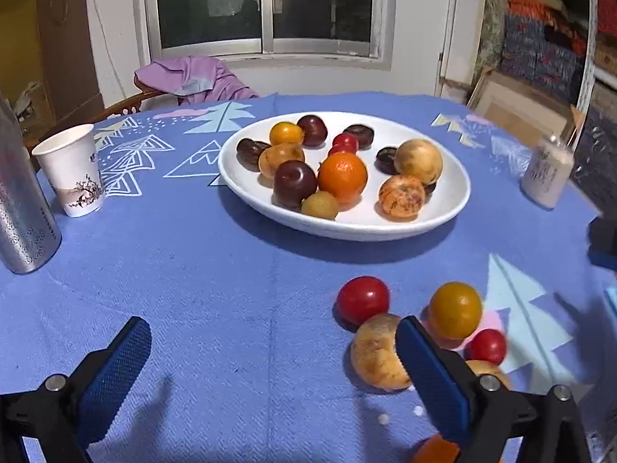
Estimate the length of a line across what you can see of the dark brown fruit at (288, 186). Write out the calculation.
True size ≈ 3.8 cm
Edges: (276, 198), (309, 167)
Size in pixels = √((309 - 276)² + (198 - 167)²) = 45 px
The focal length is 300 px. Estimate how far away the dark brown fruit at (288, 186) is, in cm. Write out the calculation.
Depth = focal length × true size / size in pixels = 300 × 3.8 / 45 = 25.3 cm
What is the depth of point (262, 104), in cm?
48.8
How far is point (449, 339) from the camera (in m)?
0.164
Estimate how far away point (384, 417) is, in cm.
13.5
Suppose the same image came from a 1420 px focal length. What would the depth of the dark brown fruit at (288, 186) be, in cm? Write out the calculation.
Depth = focal length × true size / size in pixels = 1420 × 3.8 / 45 = 119.9 cm
